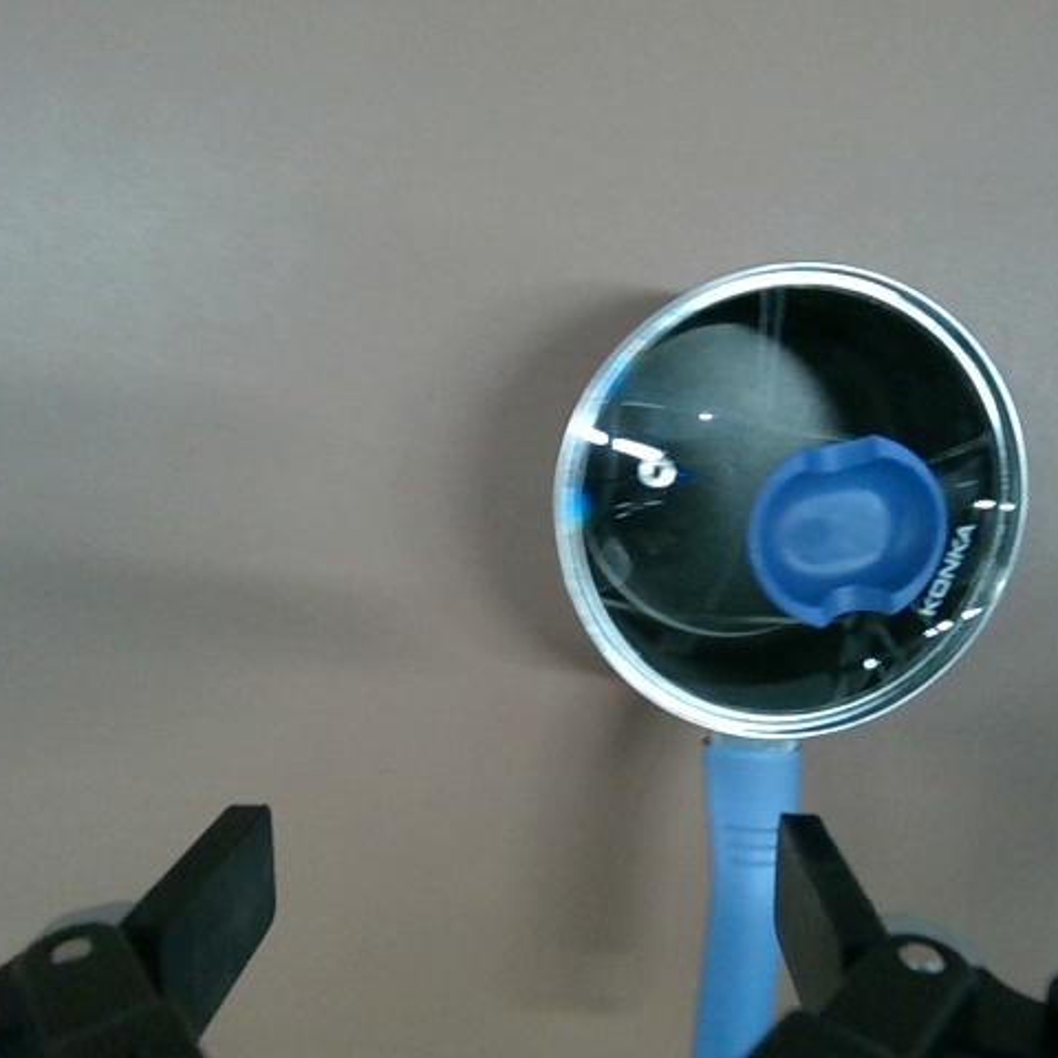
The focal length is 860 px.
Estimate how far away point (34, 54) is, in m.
0.34
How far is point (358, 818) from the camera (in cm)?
40.4
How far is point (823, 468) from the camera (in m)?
0.25
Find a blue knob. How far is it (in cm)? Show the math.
Position in the image: (849, 523)
Opposite edges: (750, 549), (947, 512)
Span in pixels = √((947 - 750)² + (549 - 512)²) = 200 px
Real span ≈ 6.2 cm
Distance = focal length · real span / span in pixels = 860 · 6.2 / 200 = 26.7 cm
